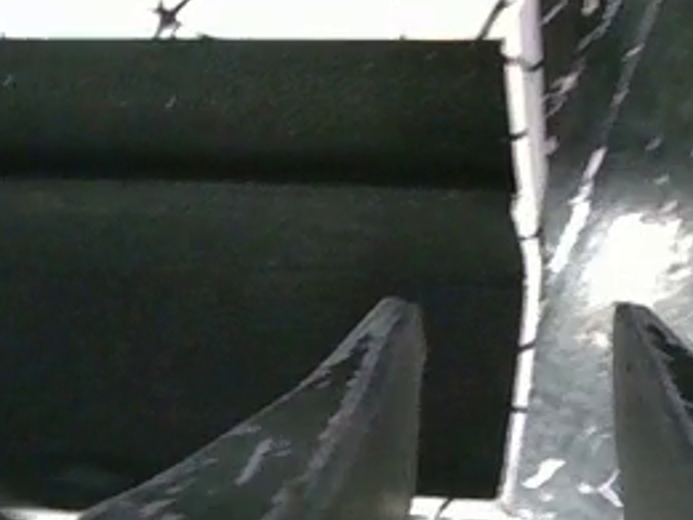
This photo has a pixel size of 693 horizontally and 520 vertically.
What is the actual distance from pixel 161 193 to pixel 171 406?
0.040 m

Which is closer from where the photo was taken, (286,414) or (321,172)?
(286,414)

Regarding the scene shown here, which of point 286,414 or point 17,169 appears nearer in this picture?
point 286,414

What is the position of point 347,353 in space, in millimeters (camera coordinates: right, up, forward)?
(0, -11, 127)

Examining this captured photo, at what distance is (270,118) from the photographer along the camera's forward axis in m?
0.192

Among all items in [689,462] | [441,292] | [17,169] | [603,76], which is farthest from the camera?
[17,169]

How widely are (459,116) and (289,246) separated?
43 mm

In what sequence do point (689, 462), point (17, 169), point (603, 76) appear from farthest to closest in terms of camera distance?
point (17, 169)
point (603, 76)
point (689, 462)

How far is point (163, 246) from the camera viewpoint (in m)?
0.210

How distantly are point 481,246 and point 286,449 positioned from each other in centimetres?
9.9

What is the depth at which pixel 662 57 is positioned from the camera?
0.165m

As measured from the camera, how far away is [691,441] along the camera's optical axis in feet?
0.300

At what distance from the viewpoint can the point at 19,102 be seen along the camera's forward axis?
20.7 centimetres

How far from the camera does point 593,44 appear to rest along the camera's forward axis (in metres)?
0.168

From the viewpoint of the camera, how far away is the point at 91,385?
20.5 cm

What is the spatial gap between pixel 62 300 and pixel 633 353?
126mm

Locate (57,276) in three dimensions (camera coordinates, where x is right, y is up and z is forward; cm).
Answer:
(-5.6, -0.3, 21.8)

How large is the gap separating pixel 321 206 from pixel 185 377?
0.133 ft

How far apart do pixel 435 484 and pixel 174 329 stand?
0.191ft

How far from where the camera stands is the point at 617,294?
18.6cm

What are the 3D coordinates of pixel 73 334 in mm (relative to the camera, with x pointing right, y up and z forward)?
(-51, -14, 212)

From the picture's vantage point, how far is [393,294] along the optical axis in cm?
19.8

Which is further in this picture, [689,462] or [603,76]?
[603,76]
